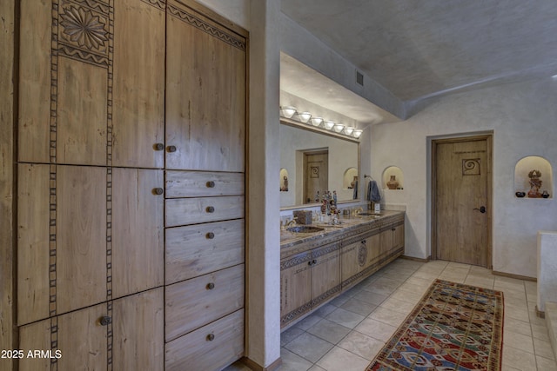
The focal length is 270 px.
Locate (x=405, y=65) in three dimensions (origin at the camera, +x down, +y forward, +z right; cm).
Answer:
(-151, 333, 159)

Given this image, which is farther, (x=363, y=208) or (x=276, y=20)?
(x=363, y=208)

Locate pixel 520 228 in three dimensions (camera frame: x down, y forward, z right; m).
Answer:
(0.63, 3.91, 3.56)

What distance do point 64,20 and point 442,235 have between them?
18.7ft

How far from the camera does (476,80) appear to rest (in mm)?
3820

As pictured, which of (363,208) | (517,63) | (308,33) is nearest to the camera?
(308,33)

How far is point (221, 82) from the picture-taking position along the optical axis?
6.08 ft

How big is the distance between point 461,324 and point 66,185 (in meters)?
3.44

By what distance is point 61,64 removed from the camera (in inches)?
46.8

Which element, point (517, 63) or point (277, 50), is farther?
point (517, 63)

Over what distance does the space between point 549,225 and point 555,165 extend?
84cm

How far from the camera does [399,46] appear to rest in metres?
2.87

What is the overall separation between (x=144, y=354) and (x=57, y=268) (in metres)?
0.68

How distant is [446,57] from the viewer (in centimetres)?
314

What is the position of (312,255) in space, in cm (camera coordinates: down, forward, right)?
(68, 258, 33)

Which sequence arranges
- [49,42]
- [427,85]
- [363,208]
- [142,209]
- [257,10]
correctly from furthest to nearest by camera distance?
[363,208] → [427,85] → [257,10] → [142,209] → [49,42]

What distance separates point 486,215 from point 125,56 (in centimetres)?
541

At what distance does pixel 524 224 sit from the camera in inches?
153

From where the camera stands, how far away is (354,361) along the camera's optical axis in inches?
82.7

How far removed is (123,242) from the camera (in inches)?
54.8

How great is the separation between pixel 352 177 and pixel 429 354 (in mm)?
3020

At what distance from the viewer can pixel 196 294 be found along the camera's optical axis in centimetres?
171

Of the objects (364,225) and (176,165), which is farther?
(364,225)
